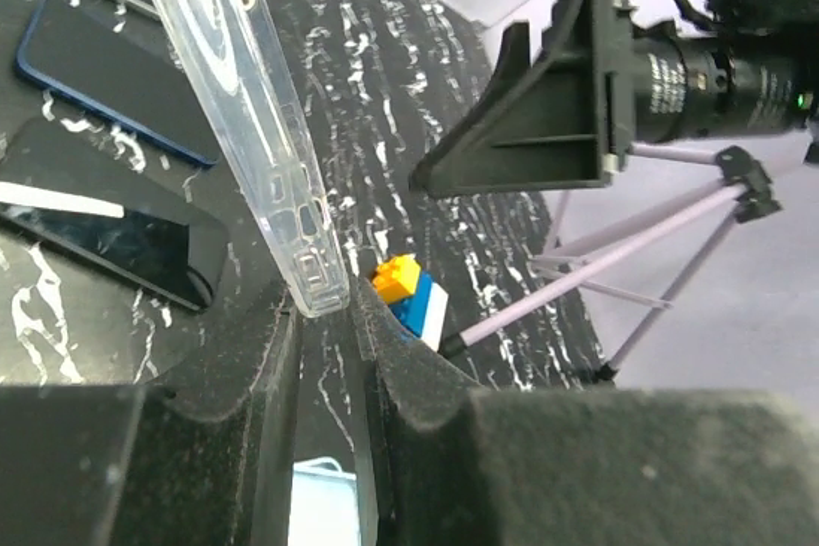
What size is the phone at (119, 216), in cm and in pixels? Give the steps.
True size ≈ 14.9 cm
Edge pixels: (0, 160), (222, 266)
Apparent size = sqrt((222 - 0)^2 + (266 - 160)^2) = 246 px
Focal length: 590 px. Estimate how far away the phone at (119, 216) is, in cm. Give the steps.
Depth = focal length * true size / apparent size = 590 * 14.9 / 246 = 35.7 cm
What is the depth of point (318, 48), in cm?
61.1
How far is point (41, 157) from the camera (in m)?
0.338
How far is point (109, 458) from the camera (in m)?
0.032
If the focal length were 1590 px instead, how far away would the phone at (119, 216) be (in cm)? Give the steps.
Depth = focal length * true size / apparent size = 1590 * 14.9 / 246 = 96.3 cm
